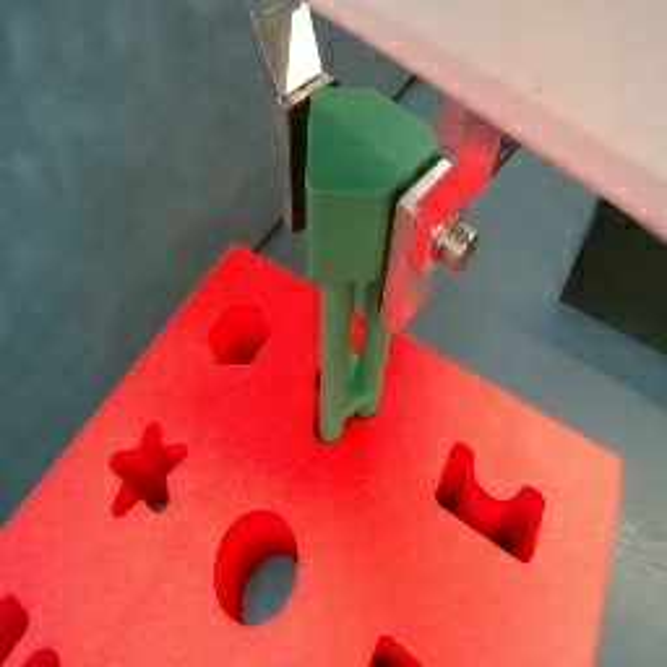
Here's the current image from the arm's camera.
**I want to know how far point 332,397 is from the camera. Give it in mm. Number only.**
173

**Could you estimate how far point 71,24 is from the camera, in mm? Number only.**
261

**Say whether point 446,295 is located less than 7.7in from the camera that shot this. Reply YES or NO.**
NO

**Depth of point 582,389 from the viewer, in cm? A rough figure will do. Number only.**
26

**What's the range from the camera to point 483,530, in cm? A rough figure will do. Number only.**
20

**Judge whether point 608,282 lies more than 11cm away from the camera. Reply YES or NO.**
YES

